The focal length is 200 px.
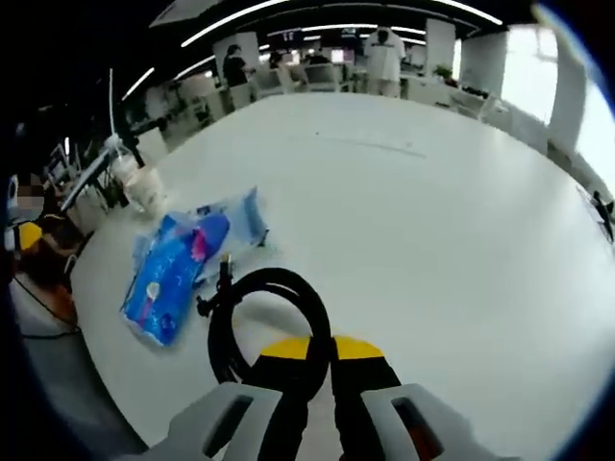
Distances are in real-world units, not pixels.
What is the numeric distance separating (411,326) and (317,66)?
2.80 meters

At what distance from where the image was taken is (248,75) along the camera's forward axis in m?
2.20

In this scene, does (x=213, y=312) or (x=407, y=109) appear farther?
(x=407, y=109)

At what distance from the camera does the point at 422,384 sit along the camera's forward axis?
0.369ft

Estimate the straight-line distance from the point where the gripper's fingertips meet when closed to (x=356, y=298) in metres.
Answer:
0.05

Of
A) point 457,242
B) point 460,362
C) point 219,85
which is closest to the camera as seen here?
point 460,362

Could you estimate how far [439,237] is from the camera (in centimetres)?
20.1

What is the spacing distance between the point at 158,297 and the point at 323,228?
194 mm

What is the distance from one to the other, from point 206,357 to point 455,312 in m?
0.23

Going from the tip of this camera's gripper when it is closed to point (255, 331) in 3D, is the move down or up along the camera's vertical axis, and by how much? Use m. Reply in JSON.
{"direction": "down", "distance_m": 0.023}

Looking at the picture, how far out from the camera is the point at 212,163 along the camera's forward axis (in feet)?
1.22

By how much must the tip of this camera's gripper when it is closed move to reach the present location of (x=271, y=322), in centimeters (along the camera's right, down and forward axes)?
(-5.0, 1.5, 3.3)

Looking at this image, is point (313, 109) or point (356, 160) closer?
point (356, 160)

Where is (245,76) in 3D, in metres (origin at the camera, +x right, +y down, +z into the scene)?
(-1.090, -2.498, 2.219)

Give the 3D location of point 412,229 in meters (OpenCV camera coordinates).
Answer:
(0.108, -0.012, 0.212)

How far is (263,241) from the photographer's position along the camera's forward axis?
192 millimetres

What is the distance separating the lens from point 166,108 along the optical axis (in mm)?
2757

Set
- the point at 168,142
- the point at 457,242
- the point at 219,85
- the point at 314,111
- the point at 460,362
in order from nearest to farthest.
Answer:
the point at 460,362
the point at 457,242
the point at 314,111
the point at 219,85
the point at 168,142

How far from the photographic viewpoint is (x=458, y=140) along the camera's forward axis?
0.39m

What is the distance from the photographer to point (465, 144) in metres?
0.37

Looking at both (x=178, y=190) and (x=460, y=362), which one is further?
(x=178, y=190)

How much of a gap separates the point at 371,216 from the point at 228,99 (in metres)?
3.87

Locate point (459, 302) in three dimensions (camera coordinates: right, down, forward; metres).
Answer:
(0.134, 0.058, 0.151)

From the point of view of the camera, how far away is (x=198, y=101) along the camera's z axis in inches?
113.62

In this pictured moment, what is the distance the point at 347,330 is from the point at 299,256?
86 mm

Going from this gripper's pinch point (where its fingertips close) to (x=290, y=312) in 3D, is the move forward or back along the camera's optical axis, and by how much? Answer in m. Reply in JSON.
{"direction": "forward", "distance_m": 0.037}

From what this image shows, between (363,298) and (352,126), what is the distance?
41.5cm
